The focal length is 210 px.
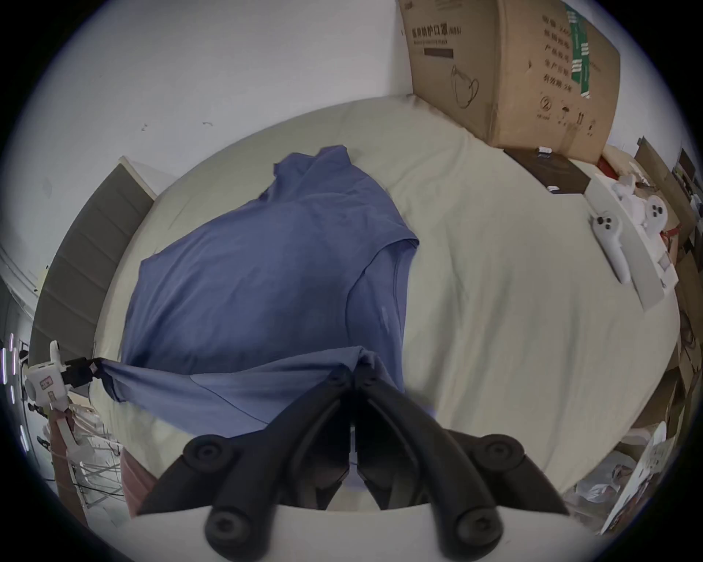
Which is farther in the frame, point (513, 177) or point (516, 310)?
point (513, 177)

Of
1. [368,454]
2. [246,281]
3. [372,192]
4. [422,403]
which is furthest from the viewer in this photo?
[372,192]

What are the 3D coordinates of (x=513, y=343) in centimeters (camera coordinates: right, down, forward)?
(16.2, 6.2, 16.2)

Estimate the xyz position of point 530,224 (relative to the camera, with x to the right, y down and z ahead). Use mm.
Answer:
(259, -82, 220)

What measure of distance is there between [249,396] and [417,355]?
0.159 m

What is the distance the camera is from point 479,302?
0.625 feet

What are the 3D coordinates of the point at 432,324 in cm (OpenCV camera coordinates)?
(8.0, 4.2, 19.2)

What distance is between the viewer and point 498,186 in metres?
0.265

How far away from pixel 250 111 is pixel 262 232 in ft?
2.623

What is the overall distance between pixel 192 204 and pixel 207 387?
1.878ft

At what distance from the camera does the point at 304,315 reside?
0.223 metres

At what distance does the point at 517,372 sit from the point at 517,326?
48mm

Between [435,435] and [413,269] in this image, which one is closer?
[435,435]

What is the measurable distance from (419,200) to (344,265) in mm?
149

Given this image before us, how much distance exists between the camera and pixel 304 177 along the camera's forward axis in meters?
0.344

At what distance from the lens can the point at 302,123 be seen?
59.7 cm

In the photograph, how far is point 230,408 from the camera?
16.0 centimetres

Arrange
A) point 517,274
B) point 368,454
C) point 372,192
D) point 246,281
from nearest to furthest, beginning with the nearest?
point 368,454, point 517,274, point 246,281, point 372,192

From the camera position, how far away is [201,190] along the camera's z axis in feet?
1.690

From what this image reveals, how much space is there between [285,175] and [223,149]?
0.732 meters

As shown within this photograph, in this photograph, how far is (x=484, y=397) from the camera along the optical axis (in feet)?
0.478

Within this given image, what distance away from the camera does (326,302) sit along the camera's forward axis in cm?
22.4

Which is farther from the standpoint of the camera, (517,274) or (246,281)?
(246,281)
